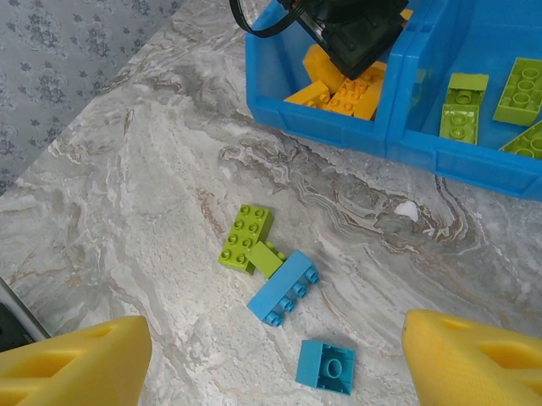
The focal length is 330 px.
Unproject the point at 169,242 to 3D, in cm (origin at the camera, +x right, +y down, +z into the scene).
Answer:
(-11.3, 4.3, 36.4)

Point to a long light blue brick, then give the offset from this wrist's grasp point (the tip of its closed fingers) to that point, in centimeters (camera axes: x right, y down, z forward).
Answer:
(284, 289), offset (0.9, 3.5, 17.6)

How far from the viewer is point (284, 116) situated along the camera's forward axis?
0.338 meters

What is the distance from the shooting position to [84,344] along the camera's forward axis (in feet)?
0.238

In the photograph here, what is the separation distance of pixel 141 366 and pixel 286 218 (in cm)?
25.4

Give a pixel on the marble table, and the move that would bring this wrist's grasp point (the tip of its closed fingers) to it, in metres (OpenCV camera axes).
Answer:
(127,169), offset (-0.194, -0.081, 0.347)

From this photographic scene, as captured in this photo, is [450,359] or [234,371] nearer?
[450,359]

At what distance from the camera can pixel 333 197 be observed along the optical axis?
332 millimetres

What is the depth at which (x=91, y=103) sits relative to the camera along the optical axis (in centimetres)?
54.2

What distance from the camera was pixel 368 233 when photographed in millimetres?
304

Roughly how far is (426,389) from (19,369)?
92 mm

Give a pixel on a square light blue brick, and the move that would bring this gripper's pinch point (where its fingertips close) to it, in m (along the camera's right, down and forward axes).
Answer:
(326, 365), offset (0.039, 0.084, 0.147)

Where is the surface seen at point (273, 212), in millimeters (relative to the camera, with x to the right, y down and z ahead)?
(2, 10, 344)

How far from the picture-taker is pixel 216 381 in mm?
281

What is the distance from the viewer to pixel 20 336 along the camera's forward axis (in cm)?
35.0

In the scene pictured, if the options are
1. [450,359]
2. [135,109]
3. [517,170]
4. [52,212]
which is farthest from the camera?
[135,109]

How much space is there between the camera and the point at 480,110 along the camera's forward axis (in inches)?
12.79

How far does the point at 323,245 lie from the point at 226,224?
10.8 centimetres

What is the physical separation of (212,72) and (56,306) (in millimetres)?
366

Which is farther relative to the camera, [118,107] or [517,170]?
[118,107]
